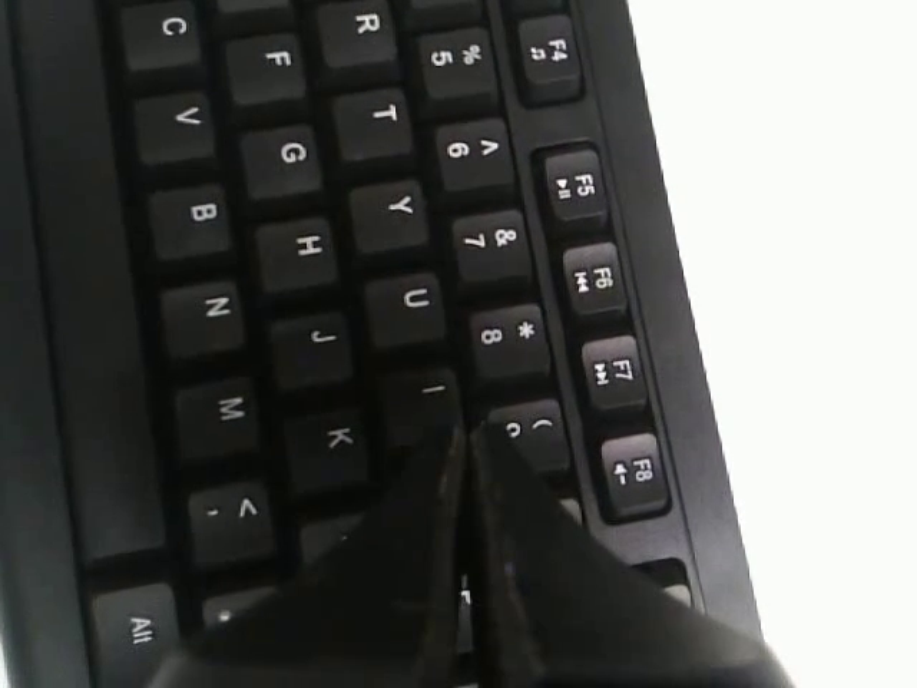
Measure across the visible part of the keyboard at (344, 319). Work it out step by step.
Real size ~ 12.4 cm
Endpoints: (50, 347), (682, 288)
Size in pixels = sqrt((682 - 50)**2 + (347 - 288)**2) = 635 px
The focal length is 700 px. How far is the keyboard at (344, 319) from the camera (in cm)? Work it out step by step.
Depth = focal length * real size / size in pixels = 700 * 12.4 / 635 = 13.7 cm
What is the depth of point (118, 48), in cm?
14.0
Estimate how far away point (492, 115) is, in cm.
14.6
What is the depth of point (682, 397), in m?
0.141
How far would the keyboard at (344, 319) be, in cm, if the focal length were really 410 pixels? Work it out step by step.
Depth = focal length * real size / size in pixels = 410 * 12.4 / 635 = 8.0 cm
